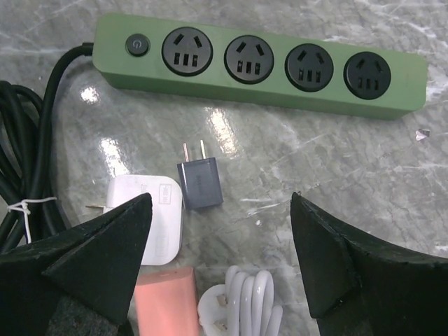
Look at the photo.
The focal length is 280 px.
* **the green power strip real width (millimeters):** 51
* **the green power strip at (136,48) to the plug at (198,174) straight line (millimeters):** 99
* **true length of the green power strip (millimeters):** 246
